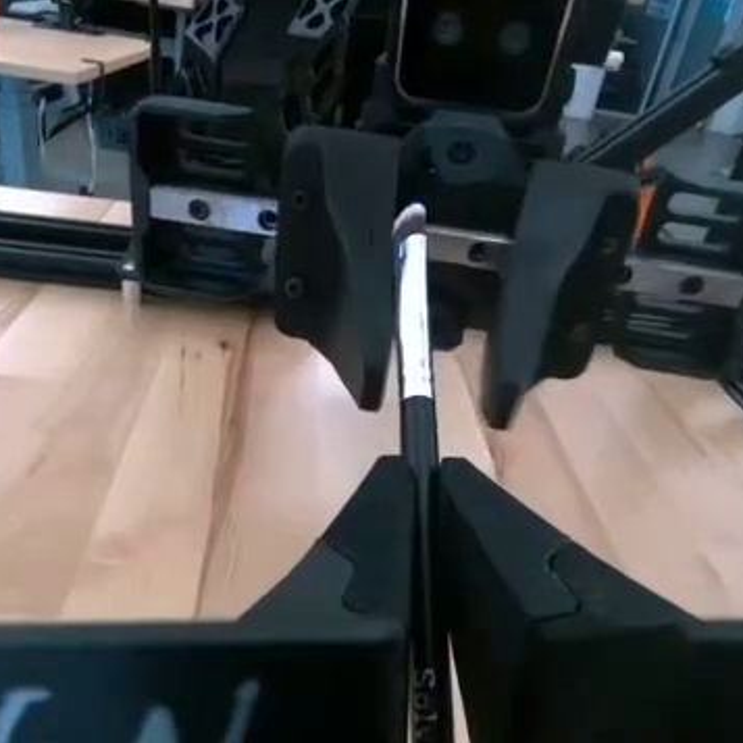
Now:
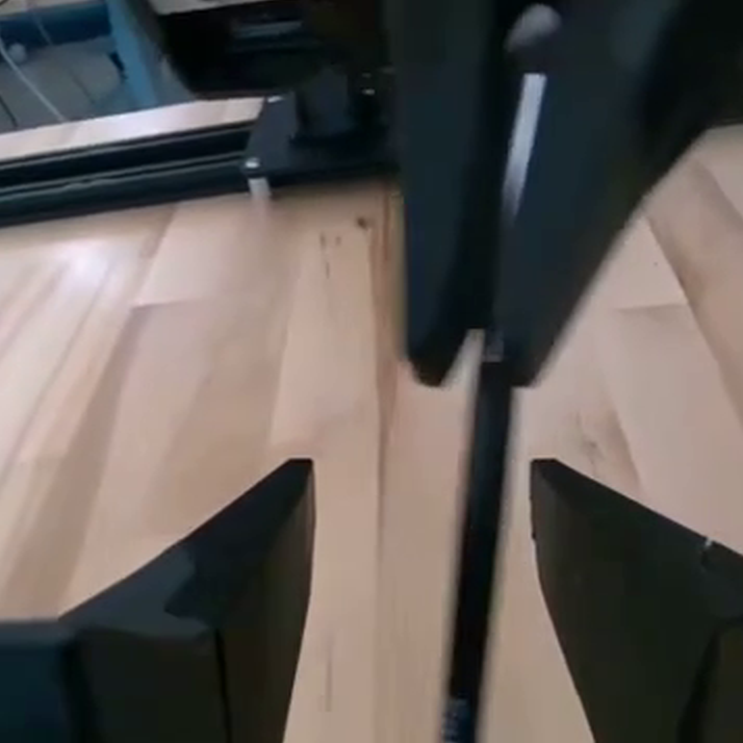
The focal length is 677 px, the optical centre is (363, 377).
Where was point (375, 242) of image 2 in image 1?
[233, 365]
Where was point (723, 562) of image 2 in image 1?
on the gripper
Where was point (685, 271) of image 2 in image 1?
[496, 445]
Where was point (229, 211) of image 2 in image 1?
[95, 304]
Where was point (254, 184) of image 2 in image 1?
[127, 285]
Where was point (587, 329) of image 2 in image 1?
hidden
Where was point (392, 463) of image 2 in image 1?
[215, 569]
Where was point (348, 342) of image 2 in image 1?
[191, 449]
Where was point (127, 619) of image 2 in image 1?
on the gripper
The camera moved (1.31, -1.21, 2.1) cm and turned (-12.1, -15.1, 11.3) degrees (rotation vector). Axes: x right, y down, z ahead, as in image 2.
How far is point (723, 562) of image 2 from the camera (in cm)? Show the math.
Same point in image 1: it moves with the camera, so can't triangulate
Estimated depth ≈ 7.0 cm
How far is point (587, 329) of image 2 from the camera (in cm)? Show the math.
Same point in image 1: hidden, so can't triangulate
Estimated depth ≈ 29.7 cm
